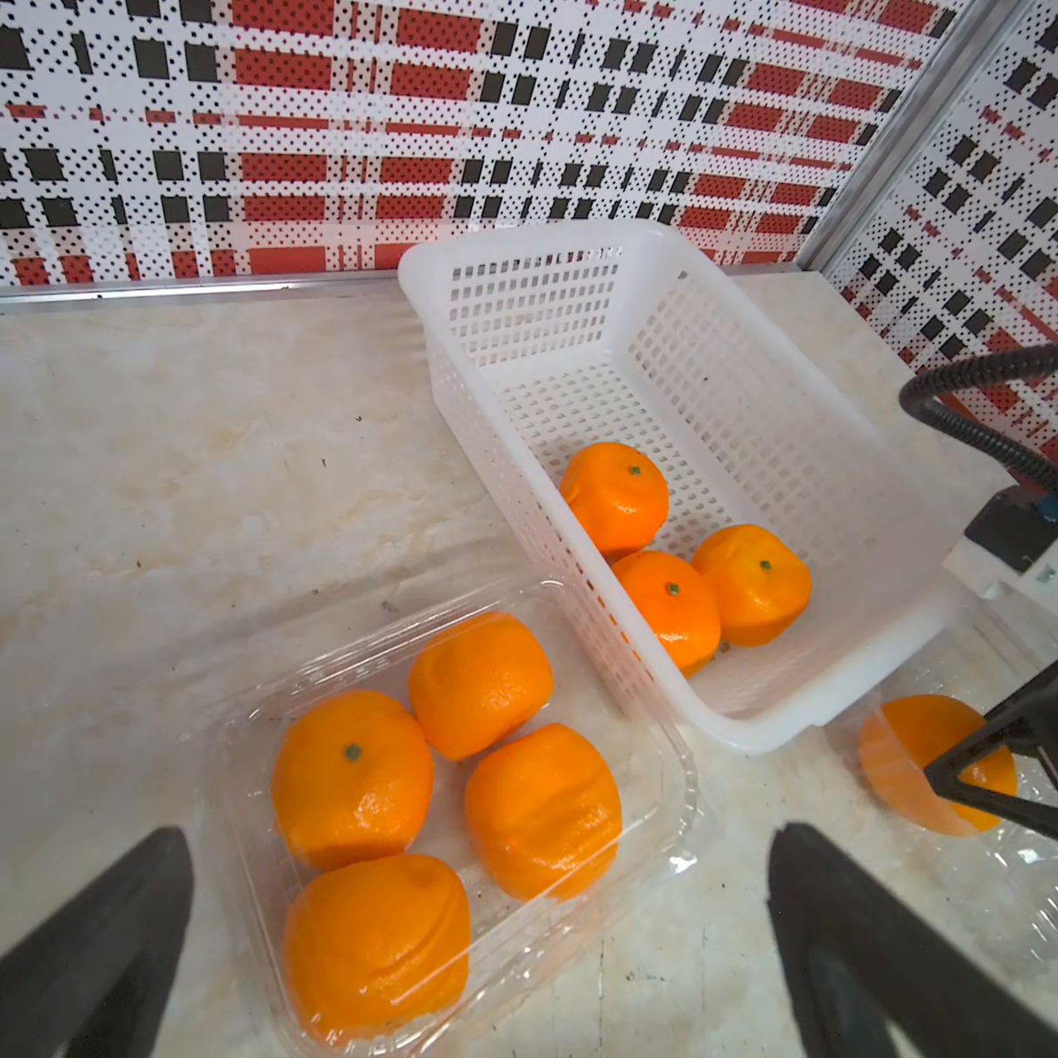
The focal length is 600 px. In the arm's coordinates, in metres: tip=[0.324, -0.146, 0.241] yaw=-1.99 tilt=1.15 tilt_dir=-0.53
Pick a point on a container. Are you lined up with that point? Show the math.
Container: at (536, 935)
Going straight down, the gripper lands at: (377, 949)
Gap right in the picture ≈ 0.084 m
Gap up in the picture ≈ 0.011 m
Picture right, in the arm's axes = (cos(yaw), sin(yaw)) = (cos(-1.99), sin(-1.99)) = (-0.407, -0.913)
Picture up, in the arm's axes = (-sin(yaw), cos(yaw)) = (0.913, -0.407)
Move = gap right × picture right + gap up × picture up = 0.084 × (-0.407, -0.913) + 0.011 × (0.913, -0.407) = (-0.024, -0.081) m
Goal = tip + move = (0.324, -0.146) + (-0.024, -0.081) = (0.300, -0.227) m
Length of the move = √((-0.024)² + (-0.081)²) = 0.084 m
Lined up (within 0.02 m)? 0.084 ≥ 0.02, so no
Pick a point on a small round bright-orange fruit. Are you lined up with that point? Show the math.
Small round bright-orange fruit: at (613, 487)
Going straight down, the gripper lands at: (377, 949)
Gap right in the picture ≈ 0.129 m
Gap up in the picture ≈ 0.235 m
Picture right, in the arm's axes = (cos(yaw), sin(yaw)) = (cos(-1.99), sin(-1.99)) = (-0.407, -0.913)
Picture up, in the arm's axes = (-sin(yaw), cos(yaw)) = (0.913, -0.407)
Move = gap right × picture right + gap up × picture up = 0.129 × (-0.407, -0.913) + 0.235 × (0.913, -0.407) = (0.162, -0.213) m
Goal = tip + move = (0.324, -0.146) + (0.162, -0.213) = (0.486, -0.359) m
Length of the move = √(0.162² + (-0.213)²) = 0.268 m
Lined up (within 0.02 m)? 0.268 ≥ 0.02, so no
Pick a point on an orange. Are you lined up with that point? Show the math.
Orange: at (542, 802)
Going straight down, the gripper lands at: (377, 949)
Gap right in the picture ≈ 0.071 m
Gap up in the picture ≈ 0.055 m
Picture right, in the arm's axes = (cos(yaw), sin(yaw)) = (cos(-1.99), sin(-1.99)) = (-0.407, -0.913)
Picture up, in the arm's axes = (-sin(yaw), cos(yaw)) = (0.913, -0.407)
Move = gap right × picture right + gap up × picture up = 0.071 × (-0.407, -0.913) + 0.055 × (0.913, -0.407) = (0.021, -0.087) m
Goal = tip + move = (0.324, -0.146) + (0.021, -0.087) = (0.345, -0.233) m
Length of the move = √(0.021² + (-0.087)²) = 0.089 m
Lined up (within 0.02 m)? 0.089 ≥ 0.02, so no
